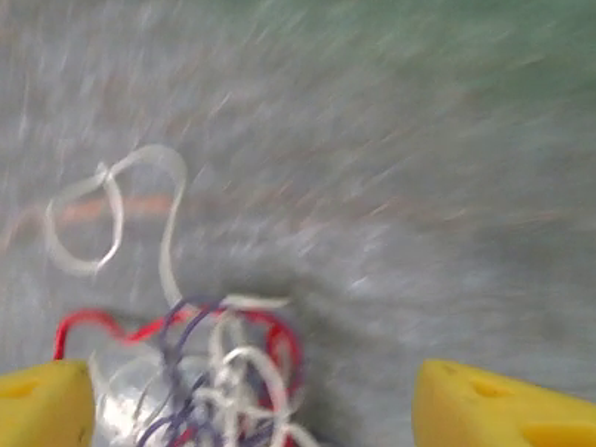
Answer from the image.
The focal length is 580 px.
Find the depth of the spot at (x=141, y=190).
23.5 centimetres
please estimate depth for the spot at (x=76, y=125)
24.7 centimetres
what depth is the spot at (x=306, y=355) at
20.9 centimetres
Checking: how far is the spot at (x=126, y=302) from my camera right now?
23.3 centimetres
